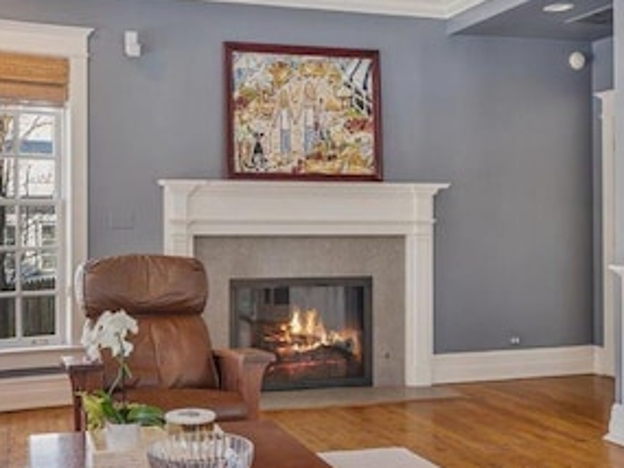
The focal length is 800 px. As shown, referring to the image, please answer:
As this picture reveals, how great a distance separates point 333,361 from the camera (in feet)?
19.0

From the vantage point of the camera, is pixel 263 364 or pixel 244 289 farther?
pixel 244 289

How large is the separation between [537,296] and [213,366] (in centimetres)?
335

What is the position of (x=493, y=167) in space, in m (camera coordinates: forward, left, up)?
(6.19, -1.34, 0.50)

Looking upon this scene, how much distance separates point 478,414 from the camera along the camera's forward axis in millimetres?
5062

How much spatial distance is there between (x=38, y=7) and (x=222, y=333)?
8.00 feet

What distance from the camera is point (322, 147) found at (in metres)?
5.65

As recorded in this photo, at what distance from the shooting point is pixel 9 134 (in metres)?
4.96

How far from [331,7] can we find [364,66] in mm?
475

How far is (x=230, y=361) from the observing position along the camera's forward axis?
11.7ft

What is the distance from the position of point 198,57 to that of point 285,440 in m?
3.44

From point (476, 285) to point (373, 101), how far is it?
1.58m

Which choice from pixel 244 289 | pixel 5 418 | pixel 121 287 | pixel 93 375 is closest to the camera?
pixel 93 375

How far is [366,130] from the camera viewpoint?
19.0 ft

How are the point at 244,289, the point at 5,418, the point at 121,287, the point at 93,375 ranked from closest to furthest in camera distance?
the point at 93,375
the point at 121,287
the point at 5,418
the point at 244,289

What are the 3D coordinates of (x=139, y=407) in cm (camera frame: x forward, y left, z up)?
(237, 53, -53)

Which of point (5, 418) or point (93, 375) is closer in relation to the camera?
point (93, 375)

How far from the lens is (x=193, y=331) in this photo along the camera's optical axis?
383 cm

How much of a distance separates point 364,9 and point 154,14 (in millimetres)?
1519

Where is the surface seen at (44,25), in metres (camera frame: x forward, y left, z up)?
(4.93, 1.70, 1.33)

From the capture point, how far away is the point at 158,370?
3.65 metres

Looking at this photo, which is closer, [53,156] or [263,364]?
[263,364]

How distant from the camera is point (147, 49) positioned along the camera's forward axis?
5233mm
